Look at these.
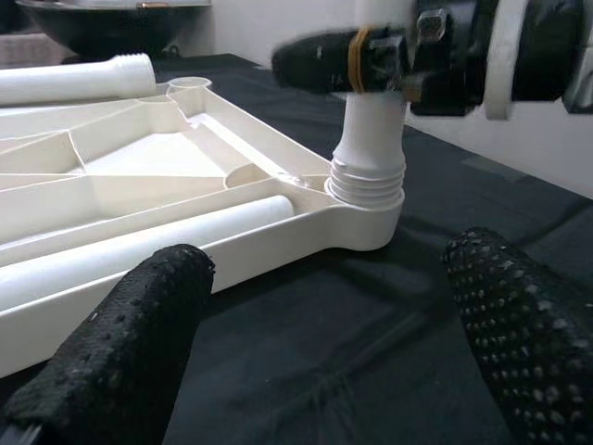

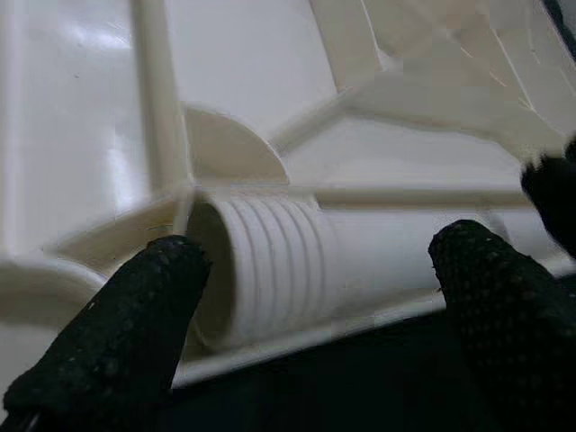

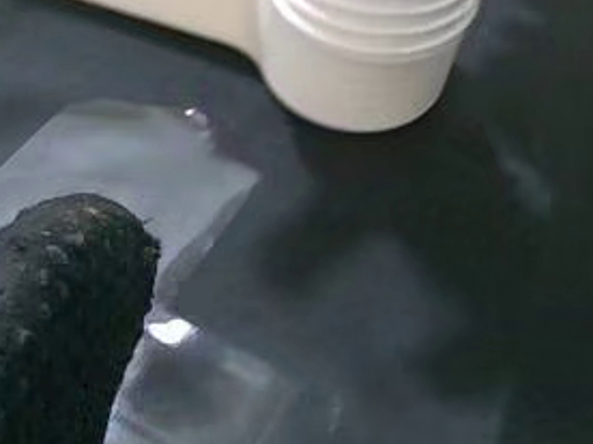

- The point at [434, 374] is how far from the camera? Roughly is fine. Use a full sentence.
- Seen from the camera, the point at [434, 374] lies at a depth of 7 inches.
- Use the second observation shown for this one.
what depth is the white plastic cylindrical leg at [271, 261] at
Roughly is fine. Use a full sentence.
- The distance between the lens and the white plastic cylindrical leg at [271, 261] is 4 inches.
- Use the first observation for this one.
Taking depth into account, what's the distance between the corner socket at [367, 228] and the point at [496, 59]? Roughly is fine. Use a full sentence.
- Measured point to point, the corner socket at [367, 228] and the point at [496, 59] are 5 inches apart.
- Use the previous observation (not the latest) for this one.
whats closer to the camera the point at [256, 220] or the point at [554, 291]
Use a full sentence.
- From the camera's viewpoint, the closer of the point at [256, 220] and the point at [554, 291] is the point at [554, 291].
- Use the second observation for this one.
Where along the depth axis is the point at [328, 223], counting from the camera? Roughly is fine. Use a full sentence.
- The z-distance from the camera to the point at [328, 223] is 4 inches.
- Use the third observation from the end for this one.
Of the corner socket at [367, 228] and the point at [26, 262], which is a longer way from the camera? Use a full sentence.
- Between the corner socket at [367, 228] and the point at [26, 262], the greater distance from the camera belongs to the corner socket at [367, 228].
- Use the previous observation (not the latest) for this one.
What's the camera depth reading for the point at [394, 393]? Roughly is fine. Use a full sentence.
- The point at [394, 393] is at a depth of 6 inches.
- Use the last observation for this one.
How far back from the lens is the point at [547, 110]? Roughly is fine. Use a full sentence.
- The estimated depth of the point at [547, 110] from the camera is 9 inches.
